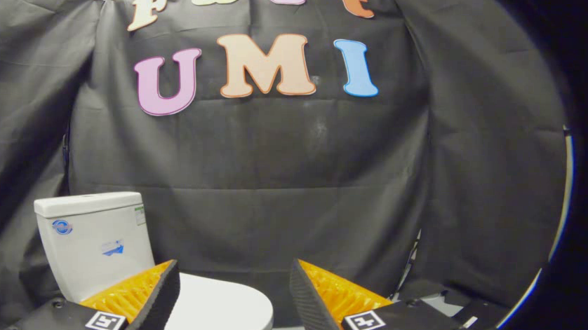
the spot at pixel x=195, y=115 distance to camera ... 72 cm
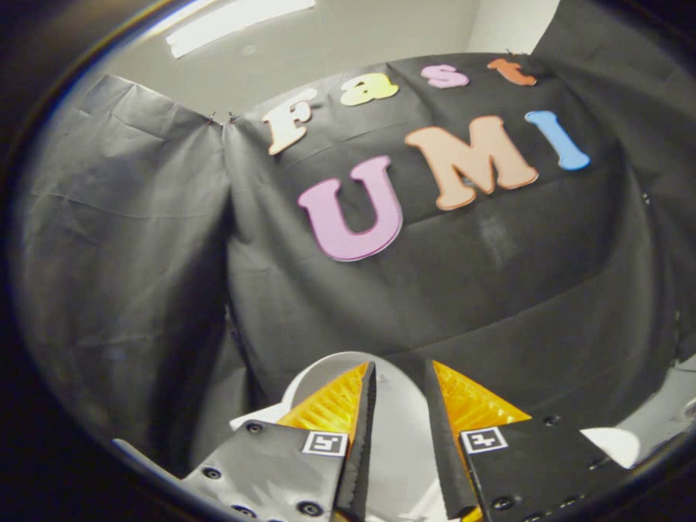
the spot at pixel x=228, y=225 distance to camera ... 80 cm
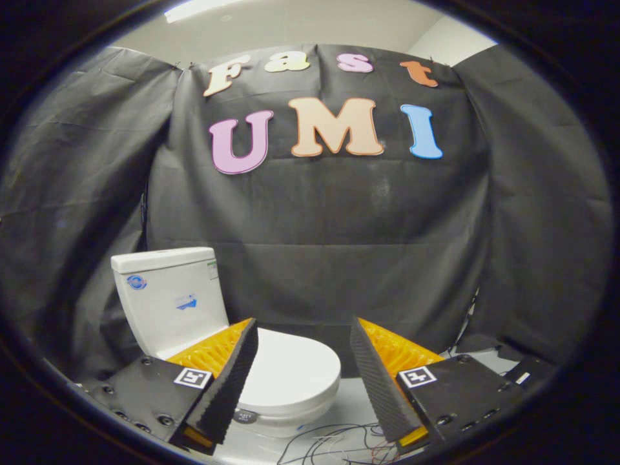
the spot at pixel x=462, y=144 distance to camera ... 64 cm
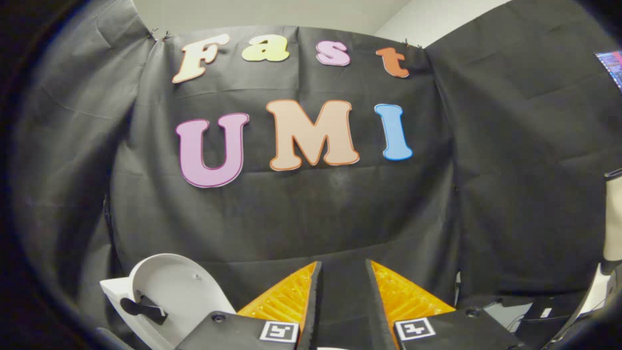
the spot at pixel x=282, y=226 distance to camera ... 71 cm
